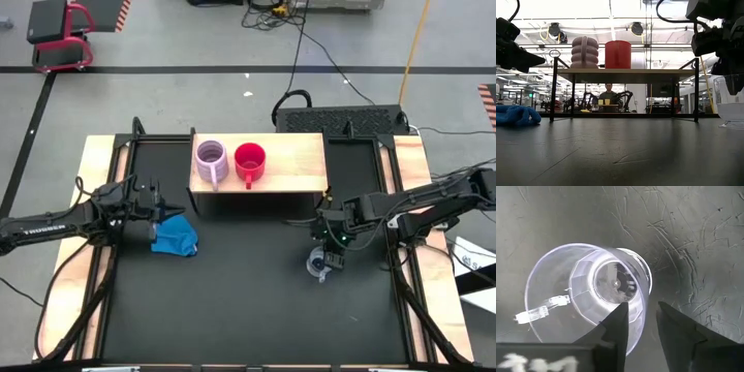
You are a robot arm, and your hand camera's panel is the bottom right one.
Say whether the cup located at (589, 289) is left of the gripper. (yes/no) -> Yes.
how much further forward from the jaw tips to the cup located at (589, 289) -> Roughly 6.3 cm.
